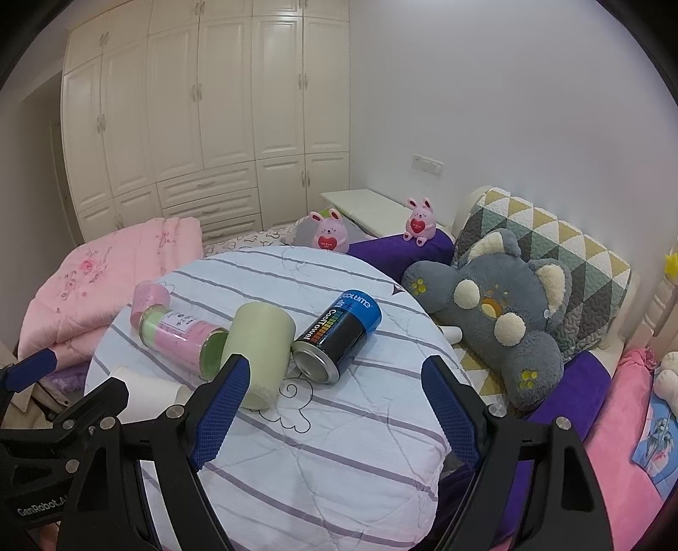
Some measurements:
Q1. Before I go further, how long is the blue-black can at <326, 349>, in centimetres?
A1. 12.2 centimetres.

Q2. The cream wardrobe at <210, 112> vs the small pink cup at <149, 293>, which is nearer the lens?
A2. The small pink cup.

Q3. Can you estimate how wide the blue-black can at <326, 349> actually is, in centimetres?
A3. 5.8 centimetres.

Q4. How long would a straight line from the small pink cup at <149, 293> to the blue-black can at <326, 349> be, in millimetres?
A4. 300 millimetres.

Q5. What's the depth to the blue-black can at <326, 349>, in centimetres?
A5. 25.9 centimetres.

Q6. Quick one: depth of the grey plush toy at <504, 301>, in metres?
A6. 0.621 metres.

